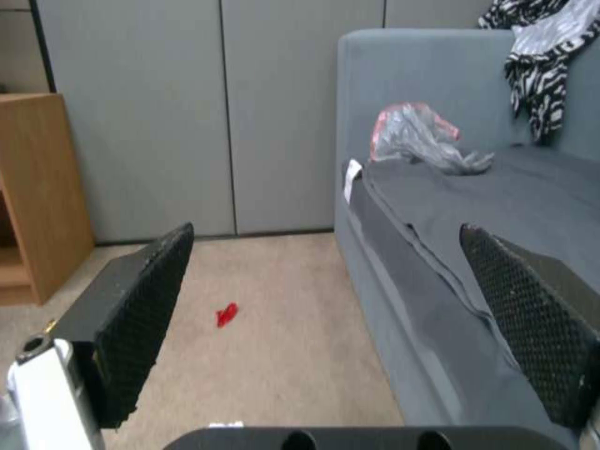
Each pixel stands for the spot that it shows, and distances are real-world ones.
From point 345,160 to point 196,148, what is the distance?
564mm

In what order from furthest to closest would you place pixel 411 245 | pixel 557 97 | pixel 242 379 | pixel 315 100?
pixel 315 100 → pixel 557 97 → pixel 242 379 → pixel 411 245

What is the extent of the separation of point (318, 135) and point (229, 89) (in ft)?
1.181

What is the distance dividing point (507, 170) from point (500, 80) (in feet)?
1.134

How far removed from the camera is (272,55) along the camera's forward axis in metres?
1.084

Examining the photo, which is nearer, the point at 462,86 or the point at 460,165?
the point at 460,165

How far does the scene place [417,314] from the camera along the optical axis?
508 mm

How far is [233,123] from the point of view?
1.140 m

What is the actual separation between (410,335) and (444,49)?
0.779 metres

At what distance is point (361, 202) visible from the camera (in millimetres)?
774

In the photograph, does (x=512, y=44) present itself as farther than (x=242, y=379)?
Yes

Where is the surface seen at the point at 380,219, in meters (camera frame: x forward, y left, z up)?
(0.677, -0.178, 0.011)

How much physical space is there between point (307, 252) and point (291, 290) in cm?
21.8

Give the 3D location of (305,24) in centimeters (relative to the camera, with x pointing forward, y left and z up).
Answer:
(106.8, -1.8, 53.3)

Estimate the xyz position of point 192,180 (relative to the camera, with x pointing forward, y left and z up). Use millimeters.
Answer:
(1191, 421, 131)

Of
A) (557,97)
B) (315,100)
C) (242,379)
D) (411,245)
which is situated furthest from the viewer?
(315,100)

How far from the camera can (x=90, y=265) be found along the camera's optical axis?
109.3 cm

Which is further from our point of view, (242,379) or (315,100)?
(315,100)

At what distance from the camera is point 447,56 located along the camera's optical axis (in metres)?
0.993

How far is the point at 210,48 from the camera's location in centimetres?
104.7

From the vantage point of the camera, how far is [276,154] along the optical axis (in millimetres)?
1203

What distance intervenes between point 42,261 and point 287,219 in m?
0.834

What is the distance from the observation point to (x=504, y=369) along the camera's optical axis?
32.9 centimetres
